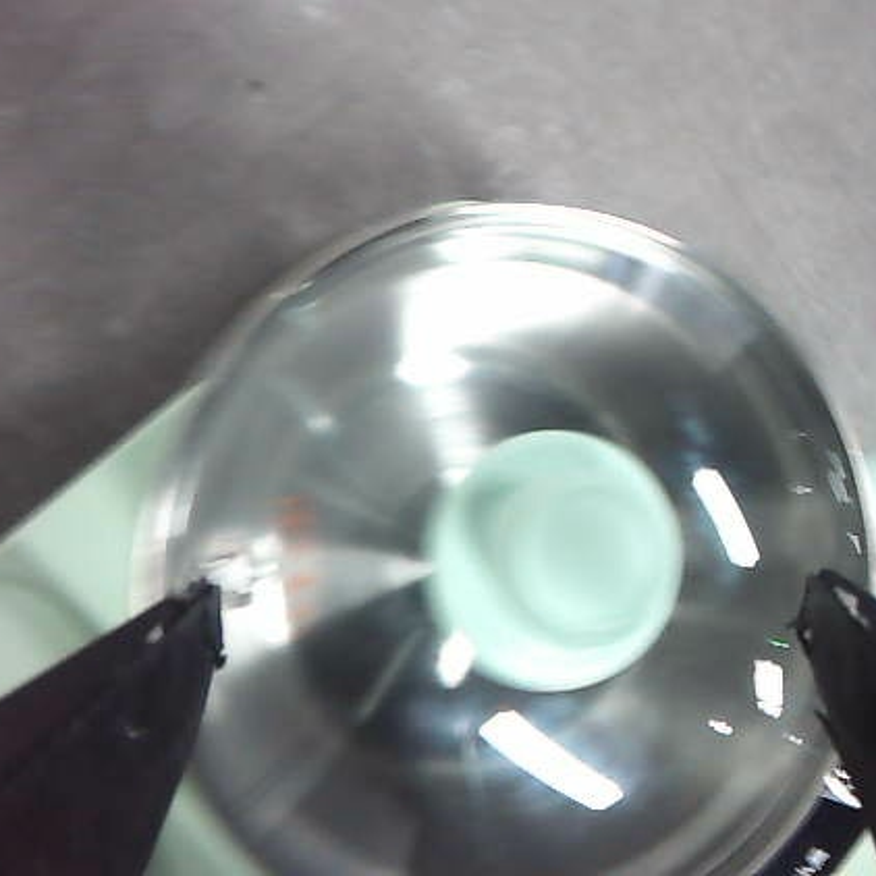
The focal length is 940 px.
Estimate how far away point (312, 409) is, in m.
0.192
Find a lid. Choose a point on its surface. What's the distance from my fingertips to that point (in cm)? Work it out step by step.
Where the fingertips would meet: at (521, 605), depth ≈ 12.3 cm
Lid: at (509, 486), depth ≈ 17.2 cm
Forward = object depth − fingertip depth = 17.2 − 12.3 = 4.9 cm
Right of the fingertips ≈ -0.2 cm
Down from the fingertips ≈ -1.0 cm
Distance = √(forward² + right² + down²) = √(4.9² + (-0.2)² + (-1.0)²) = 5.0 cm
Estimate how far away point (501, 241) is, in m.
0.211
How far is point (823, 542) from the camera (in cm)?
21.3
